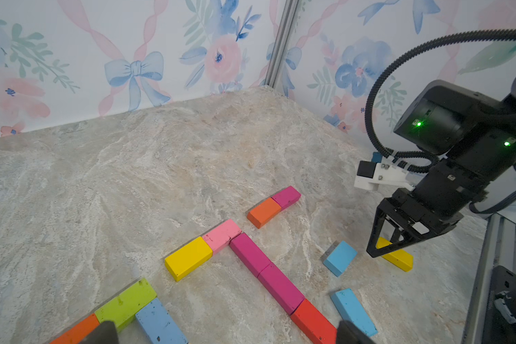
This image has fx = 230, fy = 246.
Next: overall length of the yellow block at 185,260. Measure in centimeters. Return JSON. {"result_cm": 6.1}
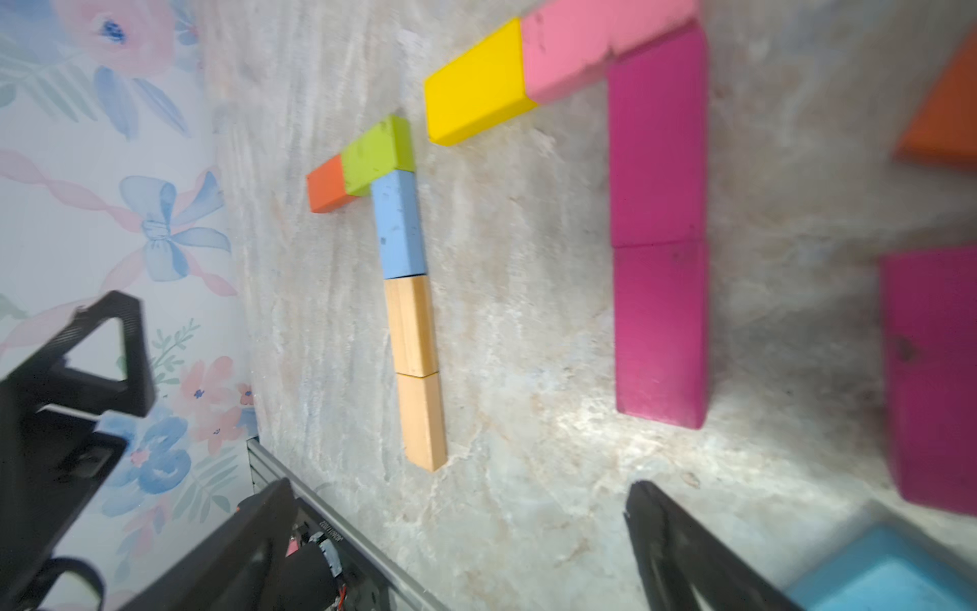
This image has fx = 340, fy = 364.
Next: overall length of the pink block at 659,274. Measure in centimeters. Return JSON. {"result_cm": 6.0}
